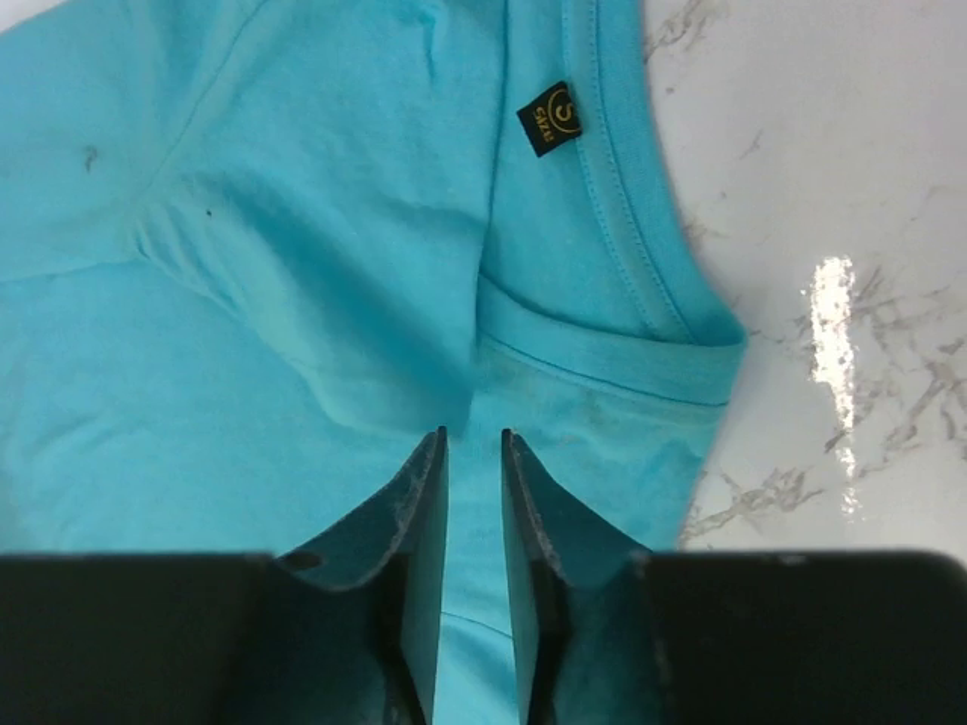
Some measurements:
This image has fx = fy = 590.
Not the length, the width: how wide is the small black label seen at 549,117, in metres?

0.016

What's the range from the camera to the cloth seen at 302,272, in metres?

0.221

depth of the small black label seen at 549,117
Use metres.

0.174

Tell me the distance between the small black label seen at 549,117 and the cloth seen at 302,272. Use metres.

0.106

